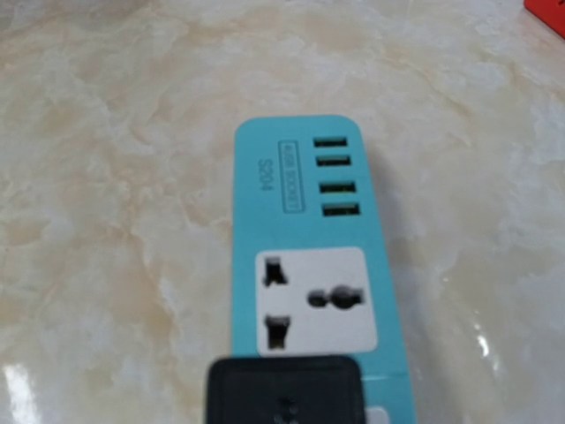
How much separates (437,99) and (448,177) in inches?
2.15

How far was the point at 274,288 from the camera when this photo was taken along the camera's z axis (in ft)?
0.43

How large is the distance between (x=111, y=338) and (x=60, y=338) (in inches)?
0.80

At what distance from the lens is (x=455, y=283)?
0.541 ft

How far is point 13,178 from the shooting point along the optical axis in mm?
198

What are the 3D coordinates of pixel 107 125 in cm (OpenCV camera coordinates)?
(-8.6, -4.4, 21.7)

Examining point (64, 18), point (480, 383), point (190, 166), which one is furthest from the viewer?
point (64, 18)

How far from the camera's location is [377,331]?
0.12 metres

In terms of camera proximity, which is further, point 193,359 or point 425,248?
point 425,248

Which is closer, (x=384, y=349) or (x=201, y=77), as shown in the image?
(x=384, y=349)

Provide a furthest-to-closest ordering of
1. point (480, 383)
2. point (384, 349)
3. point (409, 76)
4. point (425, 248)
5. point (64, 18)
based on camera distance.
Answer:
point (64, 18) → point (409, 76) → point (425, 248) → point (480, 383) → point (384, 349)

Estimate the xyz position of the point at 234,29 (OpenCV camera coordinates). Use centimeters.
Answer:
(-2.7, -11.2, 26.5)

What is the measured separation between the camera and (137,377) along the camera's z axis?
5.73 inches

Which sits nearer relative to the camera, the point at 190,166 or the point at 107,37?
the point at 190,166

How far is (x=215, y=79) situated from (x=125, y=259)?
11.3cm

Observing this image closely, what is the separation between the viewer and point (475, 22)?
27.3 centimetres

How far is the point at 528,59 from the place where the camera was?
25.0 cm

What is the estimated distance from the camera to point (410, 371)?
0.15 metres

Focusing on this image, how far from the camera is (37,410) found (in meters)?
0.14

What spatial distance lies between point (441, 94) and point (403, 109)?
0.03 meters

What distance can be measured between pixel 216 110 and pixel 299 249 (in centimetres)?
10.9

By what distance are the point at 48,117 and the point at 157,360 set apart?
0.15 m

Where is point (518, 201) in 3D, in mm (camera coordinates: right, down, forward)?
(107, -5, 187)
